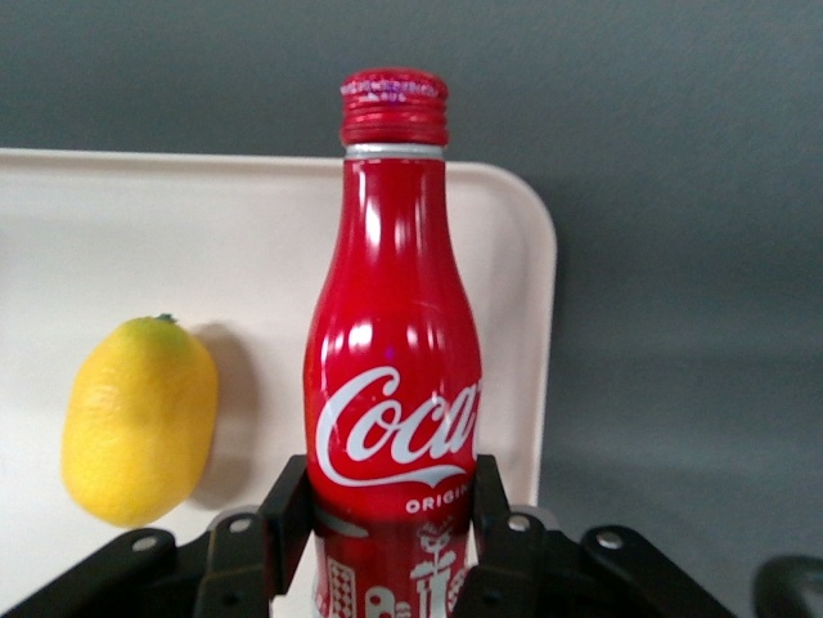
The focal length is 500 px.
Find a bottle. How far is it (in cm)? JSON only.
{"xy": [392, 350], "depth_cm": 11.1}
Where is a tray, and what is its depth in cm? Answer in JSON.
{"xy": [212, 241], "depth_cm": 22.1}
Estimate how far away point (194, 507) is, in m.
0.22
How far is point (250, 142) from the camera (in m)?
0.22
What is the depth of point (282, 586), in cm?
11.7
